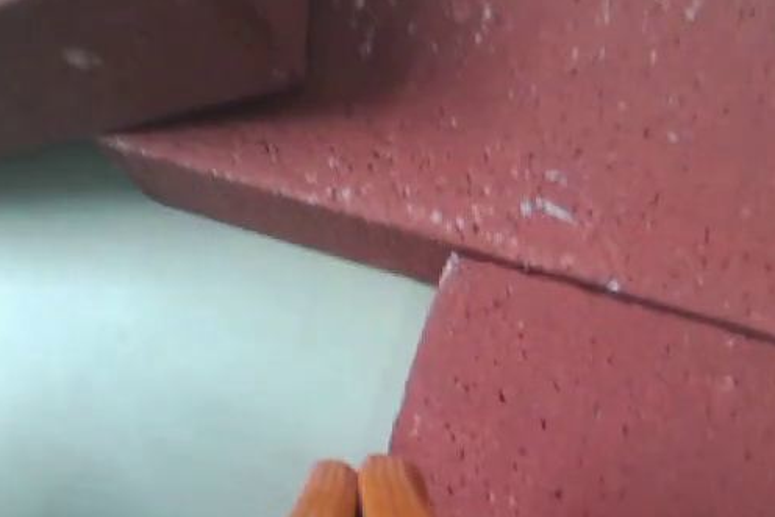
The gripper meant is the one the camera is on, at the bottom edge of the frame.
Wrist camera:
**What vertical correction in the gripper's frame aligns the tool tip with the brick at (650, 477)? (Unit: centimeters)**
down by 2.7 centimetres

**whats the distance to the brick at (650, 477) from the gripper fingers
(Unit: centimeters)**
8.9 centimetres

